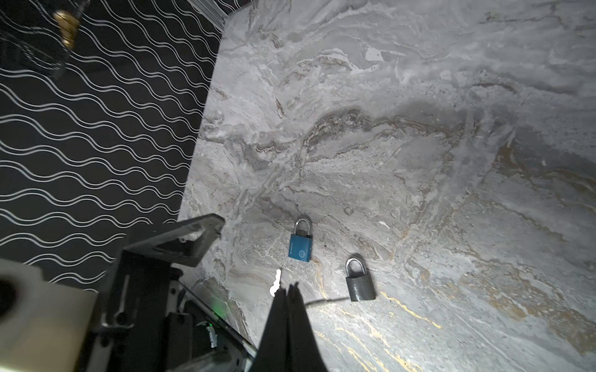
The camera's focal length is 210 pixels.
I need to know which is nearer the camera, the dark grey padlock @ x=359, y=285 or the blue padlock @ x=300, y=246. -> dark grey padlock
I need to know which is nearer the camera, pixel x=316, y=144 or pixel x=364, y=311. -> pixel x=364, y=311
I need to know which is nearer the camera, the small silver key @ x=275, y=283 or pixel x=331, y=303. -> pixel x=331, y=303
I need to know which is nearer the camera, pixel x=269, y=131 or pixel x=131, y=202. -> pixel x=269, y=131
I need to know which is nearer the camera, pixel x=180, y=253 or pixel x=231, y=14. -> pixel x=180, y=253
